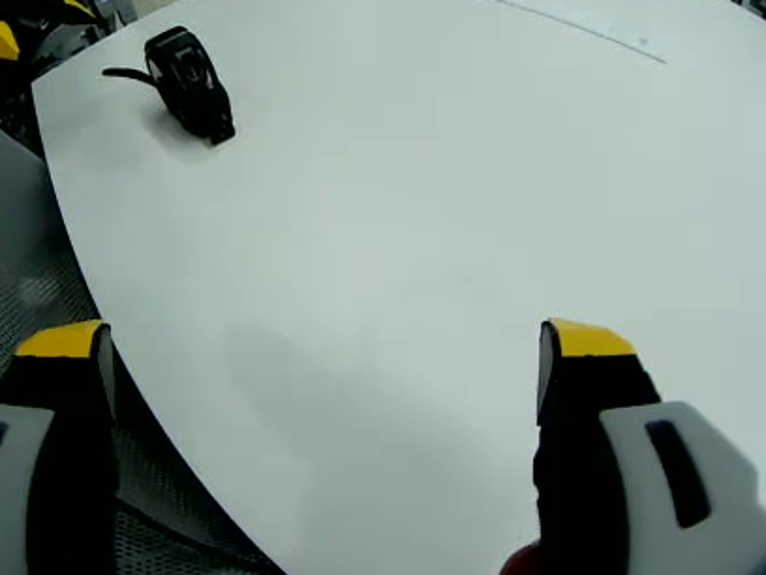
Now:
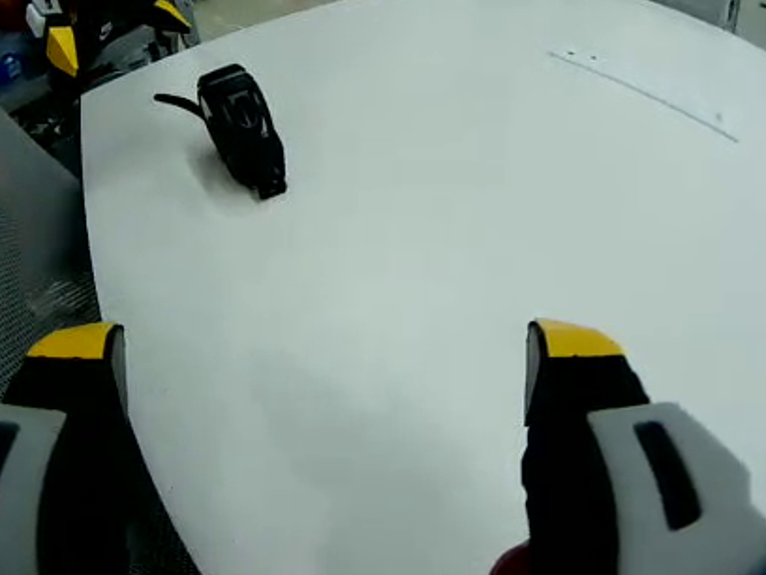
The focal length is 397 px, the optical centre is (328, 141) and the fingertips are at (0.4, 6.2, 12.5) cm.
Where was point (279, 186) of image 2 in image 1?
[228, 130]
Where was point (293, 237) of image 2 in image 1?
[248, 189]
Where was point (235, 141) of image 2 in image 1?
[184, 96]
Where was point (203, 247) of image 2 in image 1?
[163, 207]
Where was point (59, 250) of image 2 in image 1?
[37, 232]
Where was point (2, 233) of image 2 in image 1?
out of view
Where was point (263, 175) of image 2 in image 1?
[213, 123]
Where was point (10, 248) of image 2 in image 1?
out of view
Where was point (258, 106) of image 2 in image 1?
[202, 60]
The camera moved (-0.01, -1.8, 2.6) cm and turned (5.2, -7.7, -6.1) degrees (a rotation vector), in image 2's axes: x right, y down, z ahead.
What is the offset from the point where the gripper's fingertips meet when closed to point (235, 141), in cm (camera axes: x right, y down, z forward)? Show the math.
In image 1: (184, 96)
Lens distortion: too large to triangulate
Depth by eye ≈ 30.0 cm
Right of the camera = (x − centre x) × depth ÷ focal length = (235 − 328) × 30.0 ÷ 397 = -7.0 cm
Down from the camera = (y − centre y) × depth ÷ focal length = (141 − 141) × 30.0 ÷ 397 = 0.0 cm
Offset = (right, down, depth) − fingertips = (-7.0, 0.0, 30.0) − (0.4, 6.2, 12.5) = (-7.4, -6.2, 17.5) cm
Would the fingertips close on that exact spot? no
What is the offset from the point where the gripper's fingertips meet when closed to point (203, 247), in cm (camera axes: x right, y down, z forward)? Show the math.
In image 1: (163, 207)
Lens distortion: too large to triangulate
Depth by eye ≈ 27.0 cm
Right of the camera ≈ -9.0 cm
Down from the camera ≈ 7.6 cm
Offset = (right, down, depth) − fingertips = (-9.0, 7.6, 27.0) − (0.4, 6.2, 12.5) = (-9.4, 1.4, 14.5) cm
Would the fingertips close on that exact spot? no
